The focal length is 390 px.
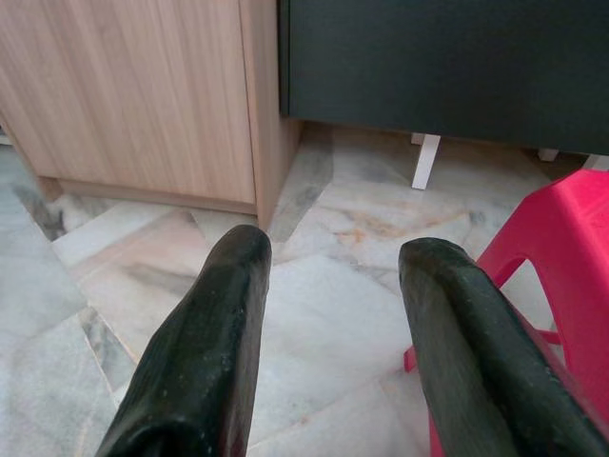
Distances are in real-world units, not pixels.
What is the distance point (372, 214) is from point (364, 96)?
0.30m

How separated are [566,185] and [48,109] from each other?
2.948 feet

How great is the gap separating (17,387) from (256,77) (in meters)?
0.66

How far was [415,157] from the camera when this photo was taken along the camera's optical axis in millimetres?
1185

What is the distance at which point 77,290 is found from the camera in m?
0.78

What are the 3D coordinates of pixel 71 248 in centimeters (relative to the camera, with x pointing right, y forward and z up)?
(-52.8, 86.0, -4.6)

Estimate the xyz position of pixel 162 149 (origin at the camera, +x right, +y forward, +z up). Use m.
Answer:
(-0.302, 0.801, 0.163)

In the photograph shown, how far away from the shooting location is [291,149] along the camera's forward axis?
1.07 m

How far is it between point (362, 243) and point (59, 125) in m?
0.70

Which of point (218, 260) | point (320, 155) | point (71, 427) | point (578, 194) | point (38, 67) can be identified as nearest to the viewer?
point (218, 260)

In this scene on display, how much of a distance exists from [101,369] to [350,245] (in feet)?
1.83

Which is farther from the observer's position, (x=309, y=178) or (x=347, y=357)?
(x=309, y=178)

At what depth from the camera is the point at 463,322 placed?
65mm

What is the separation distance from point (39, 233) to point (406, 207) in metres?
0.89

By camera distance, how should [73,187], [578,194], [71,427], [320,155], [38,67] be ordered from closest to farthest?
[578,194], [71,427], [38,67], [73,187], [320,155]

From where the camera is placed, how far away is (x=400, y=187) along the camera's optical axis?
107.5 centimetres

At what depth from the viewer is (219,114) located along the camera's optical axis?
725 mm

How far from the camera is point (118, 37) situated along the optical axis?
652mm

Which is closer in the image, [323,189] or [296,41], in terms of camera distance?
[296,41]

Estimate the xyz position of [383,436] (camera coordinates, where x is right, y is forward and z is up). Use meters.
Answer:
(0.122, 0.609, -0.332)

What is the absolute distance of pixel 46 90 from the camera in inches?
29.45

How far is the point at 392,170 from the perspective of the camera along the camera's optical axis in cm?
113.3

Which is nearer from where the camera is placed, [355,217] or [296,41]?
[296,41]
